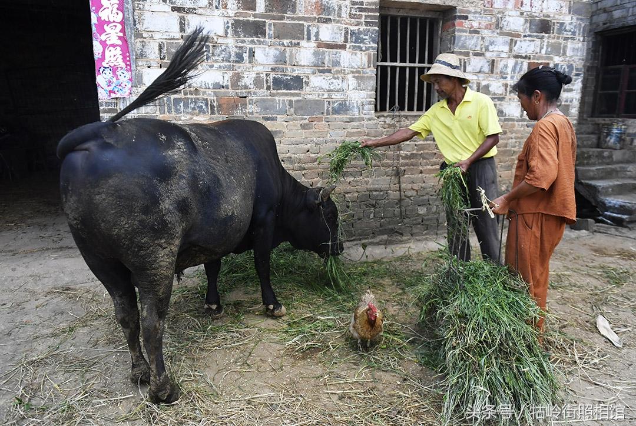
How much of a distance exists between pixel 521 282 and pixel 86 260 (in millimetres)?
3004

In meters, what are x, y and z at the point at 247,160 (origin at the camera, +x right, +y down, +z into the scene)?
(-0.59, -0.44, 3.56)

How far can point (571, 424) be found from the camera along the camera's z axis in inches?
105

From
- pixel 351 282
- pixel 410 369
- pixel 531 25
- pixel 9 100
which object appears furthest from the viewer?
pixel 9 100

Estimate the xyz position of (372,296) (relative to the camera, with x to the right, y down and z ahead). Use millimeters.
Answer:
(431, 660, 3381)

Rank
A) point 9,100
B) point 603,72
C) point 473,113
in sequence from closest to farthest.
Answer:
point 473,113, point 603,72, point 9,100

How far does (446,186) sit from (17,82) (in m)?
13.3

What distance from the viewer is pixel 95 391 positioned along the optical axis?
2.95 m

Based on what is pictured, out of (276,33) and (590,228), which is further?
(590,228)

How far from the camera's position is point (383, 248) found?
19.7 feet

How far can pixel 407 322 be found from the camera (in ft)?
12.6

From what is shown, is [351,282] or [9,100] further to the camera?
[9,100]

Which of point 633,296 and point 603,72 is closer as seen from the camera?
point 633,296

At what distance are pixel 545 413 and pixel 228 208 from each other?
2484mm

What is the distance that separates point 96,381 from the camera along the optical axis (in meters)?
3.05

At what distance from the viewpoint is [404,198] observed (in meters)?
6.16

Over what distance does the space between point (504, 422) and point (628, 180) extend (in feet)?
22.2

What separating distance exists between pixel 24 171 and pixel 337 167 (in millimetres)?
11074

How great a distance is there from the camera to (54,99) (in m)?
12.3

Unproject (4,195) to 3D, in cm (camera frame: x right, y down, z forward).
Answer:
(-645, -36, 878)

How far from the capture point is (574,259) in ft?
18.2

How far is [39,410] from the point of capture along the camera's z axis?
2.77 m

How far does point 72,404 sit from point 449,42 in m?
5.91
